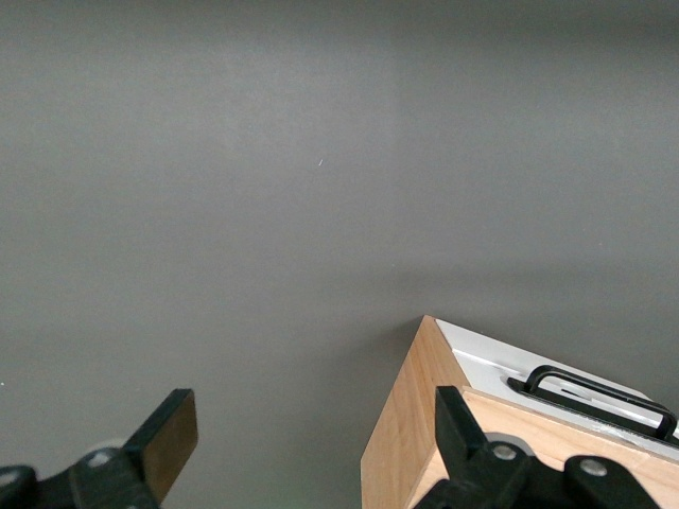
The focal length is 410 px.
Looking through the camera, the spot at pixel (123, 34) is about 51.0 cm away.
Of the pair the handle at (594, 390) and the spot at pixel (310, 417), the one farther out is the spot at pixel (310, 417).
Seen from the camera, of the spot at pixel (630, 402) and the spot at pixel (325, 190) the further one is the spot at pixel (325, 190).
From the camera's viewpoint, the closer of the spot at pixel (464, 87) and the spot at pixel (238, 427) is the spot at pixel (464, 87).
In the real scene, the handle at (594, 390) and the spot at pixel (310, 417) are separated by 38.1 cm, point to point.
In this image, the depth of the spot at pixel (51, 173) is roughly 54.9 cm.
